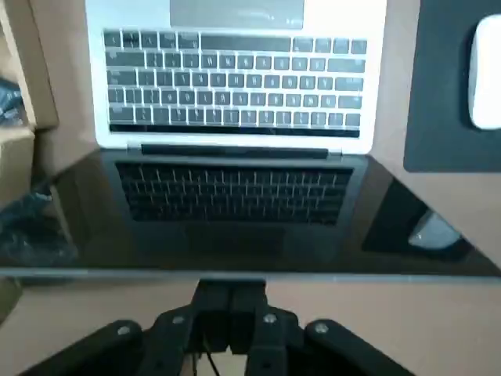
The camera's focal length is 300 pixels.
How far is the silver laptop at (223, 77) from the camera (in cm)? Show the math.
True span ≈ 30.5 cm
Opposite edges: (91, 77), (378, 77)
Span in pixels = 378 - 91 = 287 px
Depth = focal length * true span / span in pixels = 300 * 30.5 / 287 = 31.9 cm
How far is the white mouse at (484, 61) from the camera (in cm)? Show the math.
True span ≈ 11.1 cm
Opposite edges: (484, 18), (484, 128)
Span in pixels = 128 - 18 = 110 px
Depth = focal length * true span / span in pixels = 300 * 11.1 / 110 = 30.3 cm
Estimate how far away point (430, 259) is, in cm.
16.2
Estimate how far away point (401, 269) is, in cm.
15.3
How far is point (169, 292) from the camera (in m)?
0.374
